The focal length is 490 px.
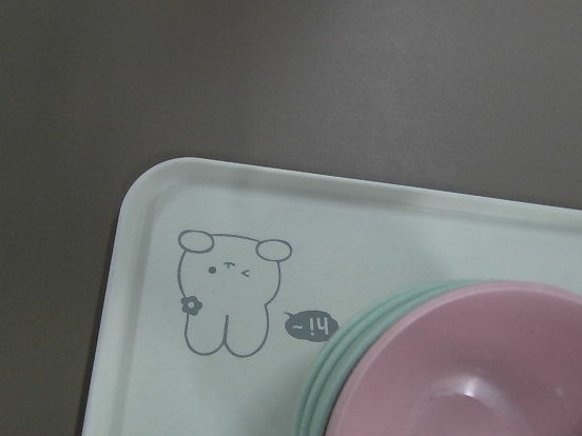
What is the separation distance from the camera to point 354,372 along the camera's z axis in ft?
0.613

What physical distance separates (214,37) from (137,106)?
0.201 ft

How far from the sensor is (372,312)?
0.232 meters

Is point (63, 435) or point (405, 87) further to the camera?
point (405, 87)

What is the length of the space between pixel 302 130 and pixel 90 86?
0.387 ft

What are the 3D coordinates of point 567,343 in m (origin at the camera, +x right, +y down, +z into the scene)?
(0.113, 0.051, 0.199)

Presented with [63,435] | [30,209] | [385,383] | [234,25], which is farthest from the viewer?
[234,25]

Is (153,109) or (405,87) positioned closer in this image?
(153,109)

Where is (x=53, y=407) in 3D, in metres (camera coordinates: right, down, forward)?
(-0.113, 0.090, 0.229)

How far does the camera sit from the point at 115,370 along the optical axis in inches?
9.12

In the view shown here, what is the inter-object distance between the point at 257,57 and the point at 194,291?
139mm

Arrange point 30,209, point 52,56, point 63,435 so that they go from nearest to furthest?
1. point 63,435
2. point 30,209
3. point 52,56

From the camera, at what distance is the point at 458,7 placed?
317 millimetres

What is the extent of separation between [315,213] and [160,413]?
128 mm

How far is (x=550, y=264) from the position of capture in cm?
28.3

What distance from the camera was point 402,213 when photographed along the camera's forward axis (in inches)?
10.87

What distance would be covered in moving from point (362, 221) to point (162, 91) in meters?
0.132

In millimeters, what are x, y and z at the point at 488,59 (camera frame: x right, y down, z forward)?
(124, -99, 311)

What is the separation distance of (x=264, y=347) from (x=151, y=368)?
0.056m

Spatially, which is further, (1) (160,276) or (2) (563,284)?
(2) (563,284)

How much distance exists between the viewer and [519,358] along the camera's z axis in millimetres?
210

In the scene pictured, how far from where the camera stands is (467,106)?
301mm

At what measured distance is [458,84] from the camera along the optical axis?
0.304 m
